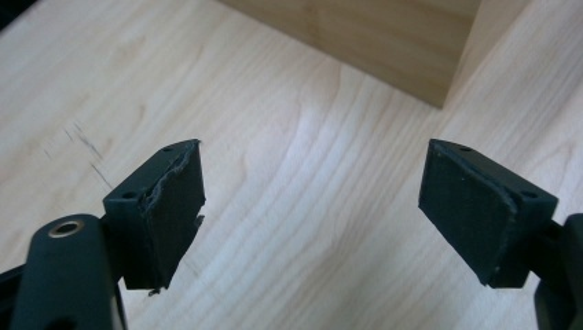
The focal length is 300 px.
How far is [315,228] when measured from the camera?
15.3cm

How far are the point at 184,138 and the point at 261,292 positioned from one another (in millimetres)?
110

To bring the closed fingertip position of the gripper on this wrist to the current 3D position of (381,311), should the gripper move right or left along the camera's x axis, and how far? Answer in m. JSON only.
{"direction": "right", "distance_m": 0.030}

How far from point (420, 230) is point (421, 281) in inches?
0.89

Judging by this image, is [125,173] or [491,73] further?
[125,173]

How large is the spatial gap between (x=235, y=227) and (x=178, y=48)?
6.21 inches

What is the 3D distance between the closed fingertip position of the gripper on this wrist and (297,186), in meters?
0.05

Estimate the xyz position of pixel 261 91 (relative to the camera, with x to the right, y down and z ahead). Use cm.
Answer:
(-2.0, -4.9, 19.8)

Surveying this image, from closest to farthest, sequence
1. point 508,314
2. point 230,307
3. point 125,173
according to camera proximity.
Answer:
1. point 508,314
2. point 230,307
3. point 125,173

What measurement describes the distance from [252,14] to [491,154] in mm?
187

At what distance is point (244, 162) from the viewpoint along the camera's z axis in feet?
0.58

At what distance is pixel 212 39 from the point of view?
231 mm

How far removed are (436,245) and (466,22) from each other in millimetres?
94

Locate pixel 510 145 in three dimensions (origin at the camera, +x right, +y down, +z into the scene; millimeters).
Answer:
(108, -10, 146)

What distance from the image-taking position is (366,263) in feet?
0.46

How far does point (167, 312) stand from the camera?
0.501 ft

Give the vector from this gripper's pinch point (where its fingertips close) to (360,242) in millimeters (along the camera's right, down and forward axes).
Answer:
(24, 36, 33)

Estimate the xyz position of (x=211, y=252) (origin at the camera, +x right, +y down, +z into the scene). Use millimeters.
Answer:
(-43, 47, 161)

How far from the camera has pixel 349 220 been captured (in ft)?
0.49

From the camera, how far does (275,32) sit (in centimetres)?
21.7

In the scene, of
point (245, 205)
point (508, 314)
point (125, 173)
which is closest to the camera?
point (508, 314)

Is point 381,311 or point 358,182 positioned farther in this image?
point 358,182

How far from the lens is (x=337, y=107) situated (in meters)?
0.18

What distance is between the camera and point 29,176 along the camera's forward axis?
0.22 m

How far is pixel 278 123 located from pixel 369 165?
2.41 inches

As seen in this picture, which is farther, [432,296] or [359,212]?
[359,212]

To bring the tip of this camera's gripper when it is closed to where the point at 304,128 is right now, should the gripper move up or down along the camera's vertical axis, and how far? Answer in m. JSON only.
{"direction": "up", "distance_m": 0.024}
